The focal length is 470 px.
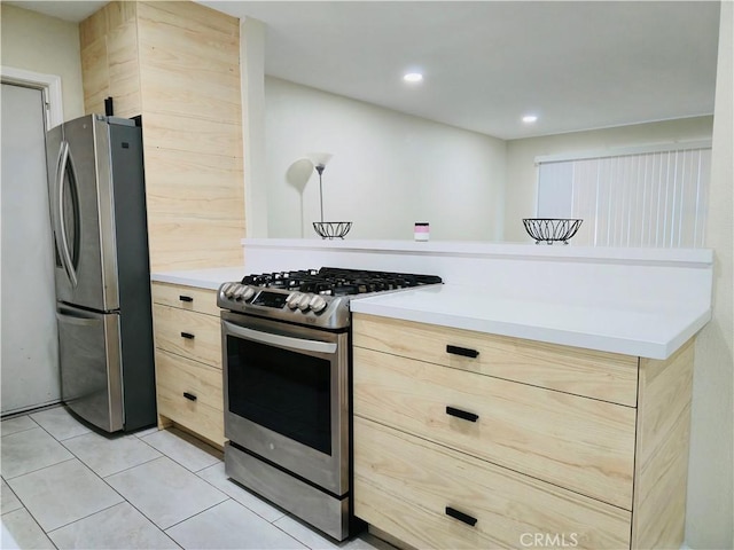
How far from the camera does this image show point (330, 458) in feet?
5.51

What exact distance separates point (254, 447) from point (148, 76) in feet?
6.69

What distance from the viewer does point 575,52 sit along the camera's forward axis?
343 cm

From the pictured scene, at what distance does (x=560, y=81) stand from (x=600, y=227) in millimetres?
2494

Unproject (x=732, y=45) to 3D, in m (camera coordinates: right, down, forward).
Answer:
(1.11, -0.70, 1.44)

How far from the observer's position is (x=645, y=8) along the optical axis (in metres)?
2.79

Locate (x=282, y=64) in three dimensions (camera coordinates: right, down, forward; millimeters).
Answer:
(-646, -1613, 3615)

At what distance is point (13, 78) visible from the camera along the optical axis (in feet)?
9.15

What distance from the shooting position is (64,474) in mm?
2191

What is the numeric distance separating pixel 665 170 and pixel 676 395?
5.12 meters

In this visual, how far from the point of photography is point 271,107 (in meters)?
3.90

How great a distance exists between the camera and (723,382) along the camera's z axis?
4.90 feet

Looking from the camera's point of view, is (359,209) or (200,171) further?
(359,209)

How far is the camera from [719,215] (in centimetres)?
150

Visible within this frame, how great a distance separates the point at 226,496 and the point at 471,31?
3032 millimetres

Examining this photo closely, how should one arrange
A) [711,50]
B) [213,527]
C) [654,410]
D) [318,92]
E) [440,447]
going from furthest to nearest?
[318,92]
[711,50]
[213,527]
[440,447]
[654,410]

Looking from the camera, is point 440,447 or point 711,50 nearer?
point 440,447

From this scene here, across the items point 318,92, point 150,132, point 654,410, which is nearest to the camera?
point 654,410

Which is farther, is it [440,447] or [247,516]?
[247,516]

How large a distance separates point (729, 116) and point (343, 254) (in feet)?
5.48

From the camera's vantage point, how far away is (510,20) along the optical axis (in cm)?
291

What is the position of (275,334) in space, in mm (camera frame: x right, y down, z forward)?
(-349, 226, 1806)

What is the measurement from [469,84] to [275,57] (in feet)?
5.69
